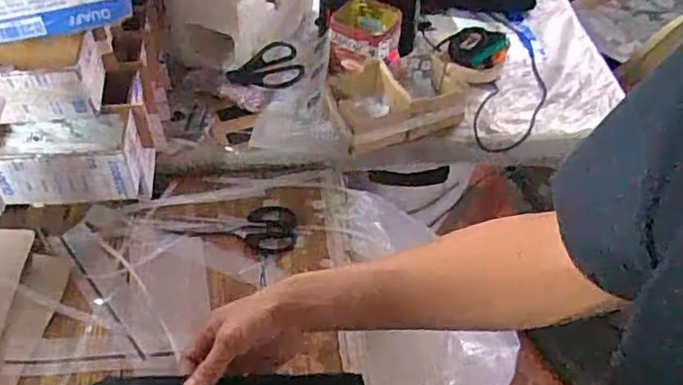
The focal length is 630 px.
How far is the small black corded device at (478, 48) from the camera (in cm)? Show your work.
Edge pixels: (446, 48), (508, 48)
Physical size parallel to the image plane: about 9.4 cm
Size in pixels = 508 - 446 = 62 px
Distance = focal length * physical size / size in pixels = 630 * 9.4 / 62 = 95.5 cm
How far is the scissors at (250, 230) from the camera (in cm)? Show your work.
Edge pixels: (160, 228), (297, 228)
Physical size parallel to the image plane: about 17.7 cm
Size in pixels = 297 - 160 = 137 px
Distance = focal length * physical size / size in pixels = 630 * 17.7 / 137 = 81.4 cm
